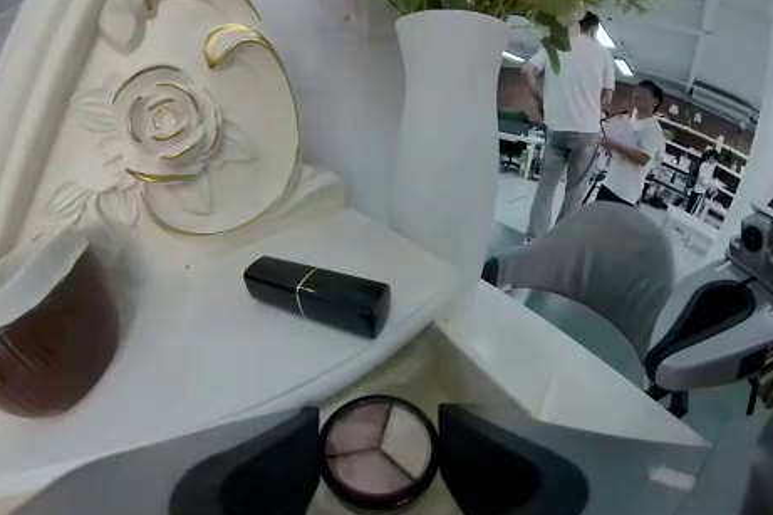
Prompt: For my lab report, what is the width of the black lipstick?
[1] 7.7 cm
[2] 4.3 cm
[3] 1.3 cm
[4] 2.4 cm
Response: [4] 2.4 cm

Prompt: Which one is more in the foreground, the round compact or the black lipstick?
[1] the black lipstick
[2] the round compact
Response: [2] the round compact

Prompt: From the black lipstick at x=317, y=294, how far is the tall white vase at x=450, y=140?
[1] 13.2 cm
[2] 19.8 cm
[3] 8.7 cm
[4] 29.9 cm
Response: [1] 13.2 cm

